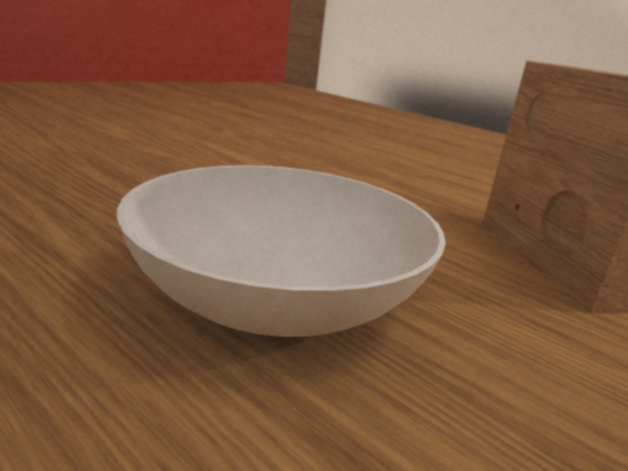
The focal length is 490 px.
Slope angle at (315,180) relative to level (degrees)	75
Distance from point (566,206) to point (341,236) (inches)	6
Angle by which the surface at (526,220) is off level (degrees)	90
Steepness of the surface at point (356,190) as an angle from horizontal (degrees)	75
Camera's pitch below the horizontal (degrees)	23
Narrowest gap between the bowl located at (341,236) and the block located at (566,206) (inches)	4
